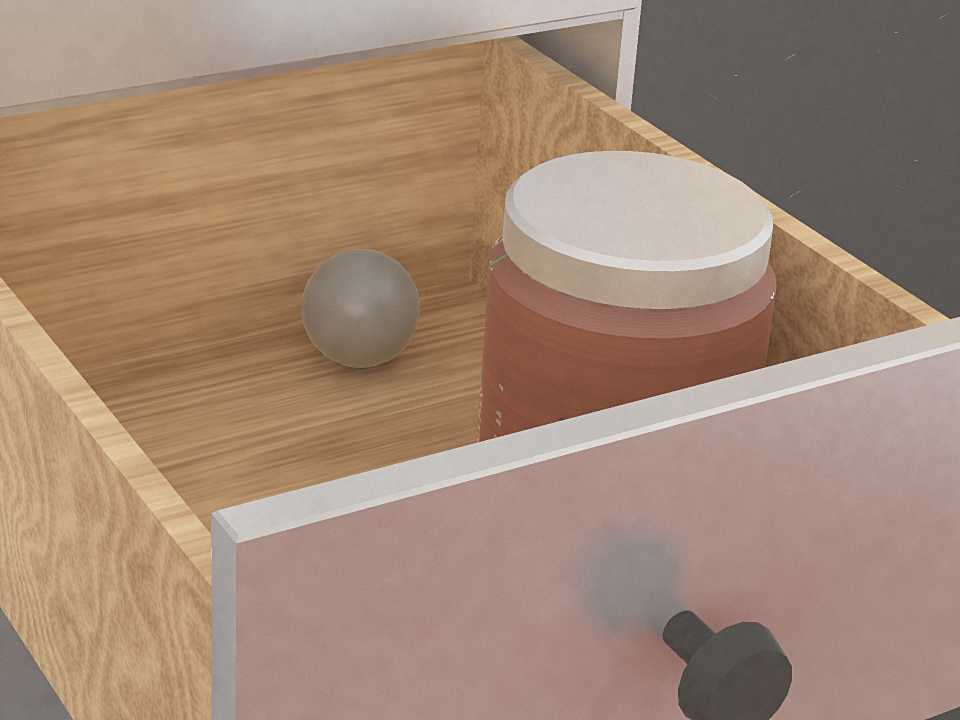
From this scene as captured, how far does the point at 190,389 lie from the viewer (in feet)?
2.33

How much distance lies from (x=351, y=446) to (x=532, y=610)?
0.21m

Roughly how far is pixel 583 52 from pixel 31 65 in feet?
0.68

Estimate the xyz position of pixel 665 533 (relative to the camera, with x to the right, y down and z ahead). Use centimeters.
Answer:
(4.3, 4.0, 49.5)

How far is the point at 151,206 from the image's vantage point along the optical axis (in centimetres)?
70.7

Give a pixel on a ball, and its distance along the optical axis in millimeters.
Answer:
[360, 308], 705 millimeters

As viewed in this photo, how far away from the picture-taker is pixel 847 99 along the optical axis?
1.34 metres

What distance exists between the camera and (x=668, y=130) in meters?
1.28

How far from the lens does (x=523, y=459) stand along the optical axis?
1.514 ft

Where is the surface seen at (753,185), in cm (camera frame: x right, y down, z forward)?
(15.4, -9.8, 121.6)

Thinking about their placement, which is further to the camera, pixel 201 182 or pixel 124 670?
pixel 201 182

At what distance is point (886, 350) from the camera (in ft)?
1.69

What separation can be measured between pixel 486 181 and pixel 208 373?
0.12m

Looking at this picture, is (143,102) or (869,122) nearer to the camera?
(143,102)

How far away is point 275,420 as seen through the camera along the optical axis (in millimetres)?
697

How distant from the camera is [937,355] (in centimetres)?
51.6

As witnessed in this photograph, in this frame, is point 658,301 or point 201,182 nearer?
point 658,301

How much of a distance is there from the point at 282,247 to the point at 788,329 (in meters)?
0.20
